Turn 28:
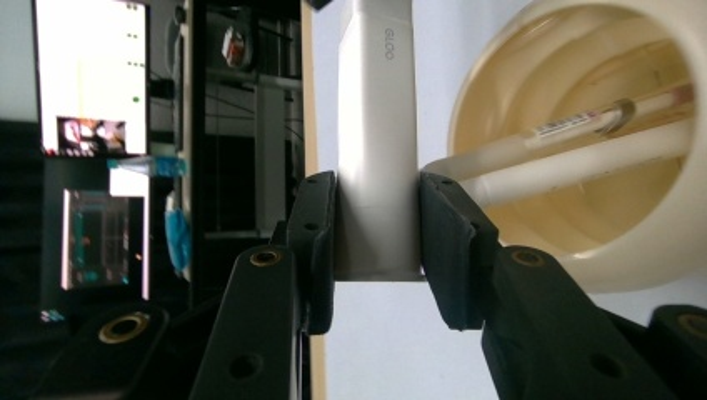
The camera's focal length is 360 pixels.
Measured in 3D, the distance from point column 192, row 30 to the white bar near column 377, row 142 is 1257 millimetres.
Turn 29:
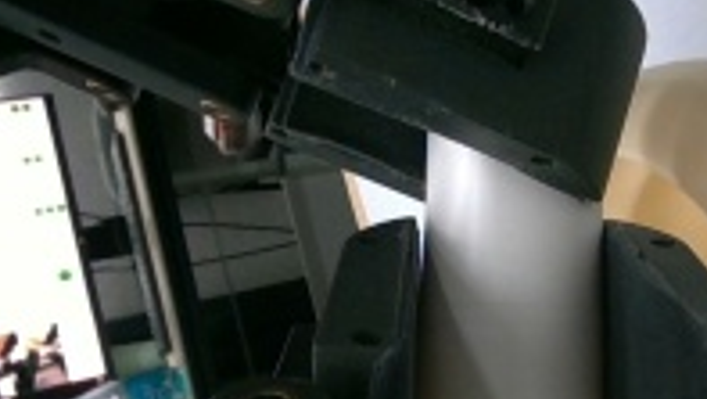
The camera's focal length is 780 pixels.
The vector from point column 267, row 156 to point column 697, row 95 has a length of 1799 millimetres.
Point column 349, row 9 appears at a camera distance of 82 millimetres.
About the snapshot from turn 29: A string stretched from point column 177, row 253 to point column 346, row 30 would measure 1194 millimetres.
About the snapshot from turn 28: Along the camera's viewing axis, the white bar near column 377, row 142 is 90 millimetres out.
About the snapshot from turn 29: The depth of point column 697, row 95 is 117 millimetres.
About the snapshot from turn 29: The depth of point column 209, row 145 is 1881 millimetres.
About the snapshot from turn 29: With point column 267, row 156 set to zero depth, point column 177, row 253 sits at -654 millimetres.
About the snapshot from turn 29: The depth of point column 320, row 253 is 1865 millimetres.
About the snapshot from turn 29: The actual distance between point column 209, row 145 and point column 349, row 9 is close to 1830 millimetres.
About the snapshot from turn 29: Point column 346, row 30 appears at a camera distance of 82 millimetres.
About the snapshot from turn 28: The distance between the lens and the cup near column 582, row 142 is 141 millimetres.
